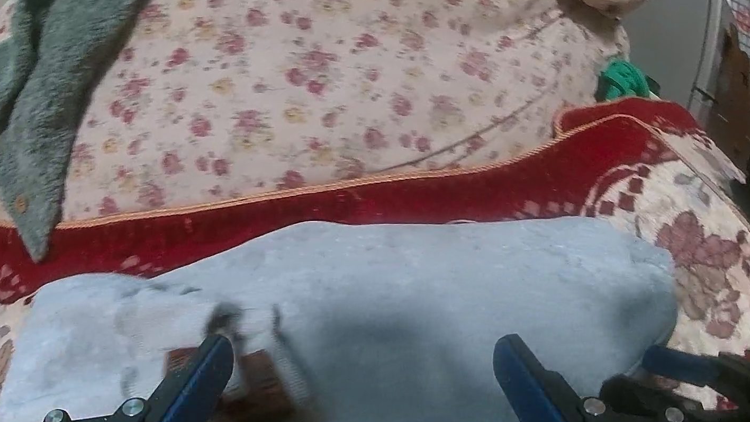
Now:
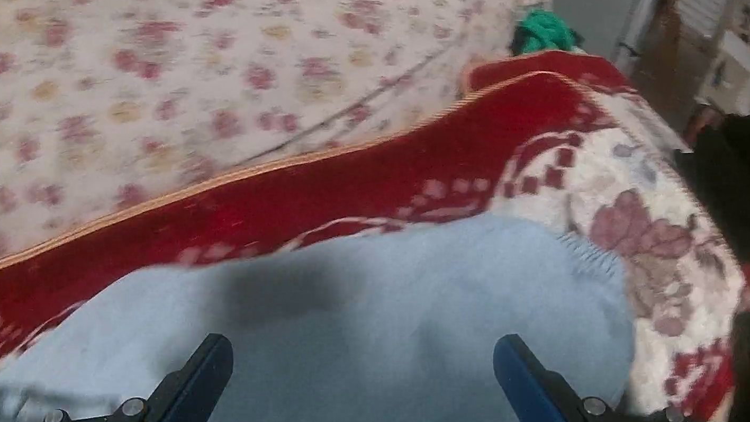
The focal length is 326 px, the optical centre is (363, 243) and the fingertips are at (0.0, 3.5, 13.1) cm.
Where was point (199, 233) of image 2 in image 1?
[346, 217]
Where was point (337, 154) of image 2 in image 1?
[458, 173]
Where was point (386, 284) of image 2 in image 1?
[483, 256]
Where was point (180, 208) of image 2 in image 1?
[332, 196]
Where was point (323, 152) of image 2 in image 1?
[447, 170]
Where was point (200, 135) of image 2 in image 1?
[354, 143]
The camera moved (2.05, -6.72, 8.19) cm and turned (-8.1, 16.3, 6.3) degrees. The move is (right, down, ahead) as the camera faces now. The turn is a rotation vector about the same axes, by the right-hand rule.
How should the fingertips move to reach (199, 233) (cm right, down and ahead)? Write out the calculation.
In image 1: (346, 217)
Lens distortion: noticeable, but triangulation still works here
Corrected for the turn = (346, 217) rotated by (8.1, -16.3, -6.3) degrees = (242, 174)
Parallax in y = 174 - 233 = -59 px
Pixels from centre = 174 - 243 = -69 px
Depth = (focal length * move down - pixels from centre * move ahead) / parallax = (326 * (-6.72) - (-69) * 8.19) / (-59) = (-2190.72 - (-565.11)) / (-59) = -1625.61 / (-59) = 27.6 cm
Right of the camera ~ -15.4 cm
Down from the camera ~ -0.9 cm
From the fingertips = (right, down, depth) - fingertips = (-15.4, -0.9, 27.6) - (0.0, 3.5, 13.1) = (-15.4, -4.4, 14.5) cm
Would the fingertips close on that exact spot? no
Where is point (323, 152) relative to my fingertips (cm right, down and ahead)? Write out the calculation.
In image 1: (447, 170)
Lens distortion: small
Corrected for the turn = (447, 170) rotated by (8.1, -16.3, -6.3) degrees = (343, 118)
Parallax in y = 118 - 152 = -34 px
Pixels from centre = 118 - 243 = -125 px
Depth = (focal length * move down - pixels from centre * move ahead) / parallax = (326 * (-6.72) - (-125) * 8.19) / (-34) = (-2190.72 - (-1023.75)) / (-34) = -1166.97 / (-34) = 34.3 cm
Right of the camera ~ -4.4 cm
Down from the camera ~ -9.9 cm
From the fingertips = (right, down, depth) - fingertips = (-4.4, -9.9, 34.3) - (0.0, 3.5, 13.1) = (-4.4, -13.4, 21.2) cm
Would the fingertips close on that exact spot? no
